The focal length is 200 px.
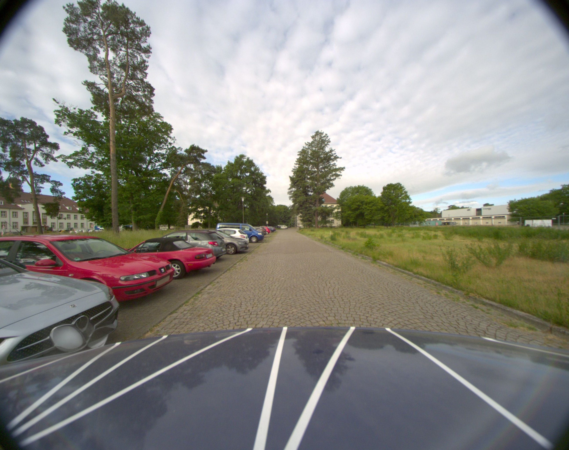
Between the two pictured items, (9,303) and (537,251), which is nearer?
(9,303)

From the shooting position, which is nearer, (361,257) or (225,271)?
(225,271)

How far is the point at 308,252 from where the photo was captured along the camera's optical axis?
12343 millimetres

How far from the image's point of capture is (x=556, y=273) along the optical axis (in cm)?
601

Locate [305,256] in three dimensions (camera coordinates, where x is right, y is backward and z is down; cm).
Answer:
(108, -1090, 157)

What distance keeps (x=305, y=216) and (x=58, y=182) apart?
180 ft

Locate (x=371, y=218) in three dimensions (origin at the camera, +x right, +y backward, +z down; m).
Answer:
(25.23, -58.38, -2.47)

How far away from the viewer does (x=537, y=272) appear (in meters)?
6.15

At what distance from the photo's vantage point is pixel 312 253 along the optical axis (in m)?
11.7

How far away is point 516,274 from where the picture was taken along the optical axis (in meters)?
6.33

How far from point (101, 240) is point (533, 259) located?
2174 centimetres

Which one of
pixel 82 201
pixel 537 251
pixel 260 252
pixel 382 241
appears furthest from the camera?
pixel 82 201

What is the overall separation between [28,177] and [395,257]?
60980 mm

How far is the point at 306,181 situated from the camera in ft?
195

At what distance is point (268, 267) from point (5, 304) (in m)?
6.56

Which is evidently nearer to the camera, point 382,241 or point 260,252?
point 260,252

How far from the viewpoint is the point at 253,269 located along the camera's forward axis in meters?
7.98

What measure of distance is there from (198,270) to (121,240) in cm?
1086

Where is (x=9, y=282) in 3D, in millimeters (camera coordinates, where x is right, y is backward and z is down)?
(-3899, -2824, 773)

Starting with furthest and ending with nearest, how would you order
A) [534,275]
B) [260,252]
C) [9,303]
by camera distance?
[260,252] > [534,275] > [9,303]

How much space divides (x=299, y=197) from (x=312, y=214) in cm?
637

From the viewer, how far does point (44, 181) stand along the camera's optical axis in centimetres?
3817

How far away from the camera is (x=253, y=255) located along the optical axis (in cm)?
1206
